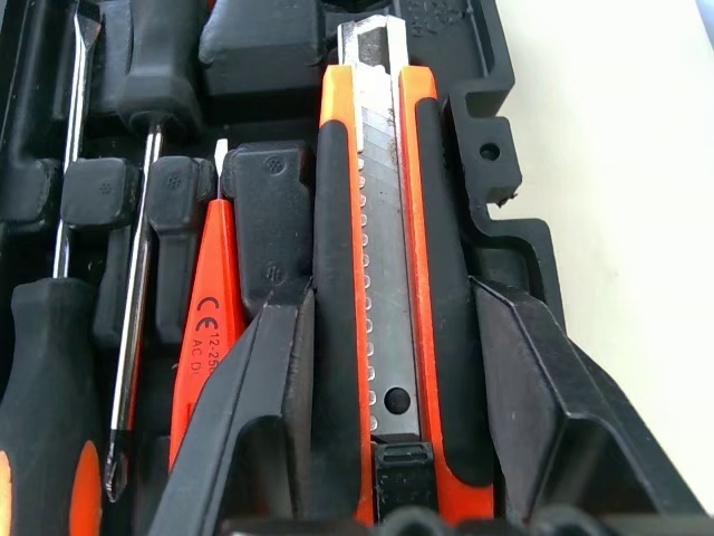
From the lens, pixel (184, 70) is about 12.0 centimetres away.
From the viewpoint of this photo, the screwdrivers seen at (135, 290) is 10.6 centimetres away.
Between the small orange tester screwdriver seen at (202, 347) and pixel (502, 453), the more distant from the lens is the small orange tester screwdriver seen at (202, 347).
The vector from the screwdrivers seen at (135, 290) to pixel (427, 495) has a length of 8.0 centimetres.
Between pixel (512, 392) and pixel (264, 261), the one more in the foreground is pixel (512, 392).
